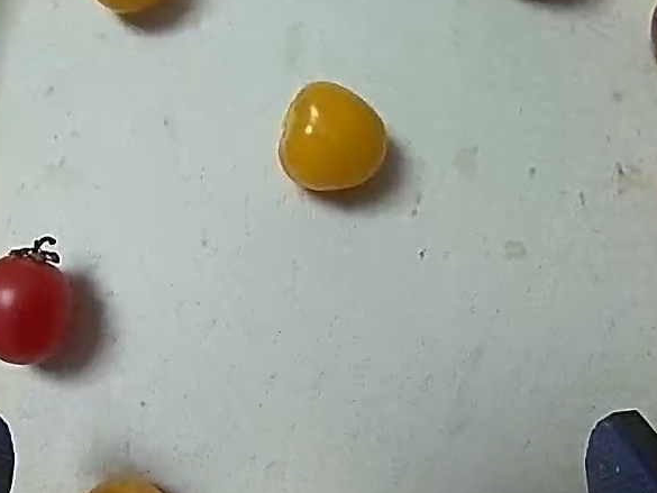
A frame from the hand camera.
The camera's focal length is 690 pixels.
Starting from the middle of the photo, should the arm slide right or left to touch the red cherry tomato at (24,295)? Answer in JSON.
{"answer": "left"}
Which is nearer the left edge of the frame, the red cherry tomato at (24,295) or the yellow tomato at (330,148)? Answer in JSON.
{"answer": "the red cherry tomato"}
